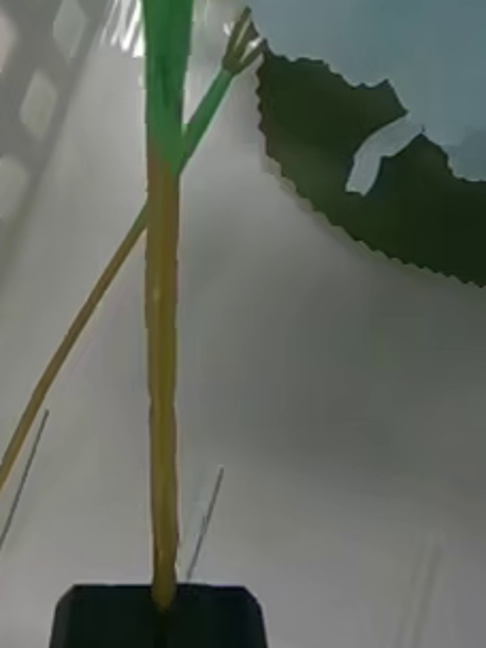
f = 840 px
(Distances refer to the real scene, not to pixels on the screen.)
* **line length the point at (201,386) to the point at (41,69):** 10.0cm.
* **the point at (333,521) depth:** 23.9cm.
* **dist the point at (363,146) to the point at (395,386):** 6.9cm.
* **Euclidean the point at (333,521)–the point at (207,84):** 13.0cm.
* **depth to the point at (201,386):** 24.1cm.
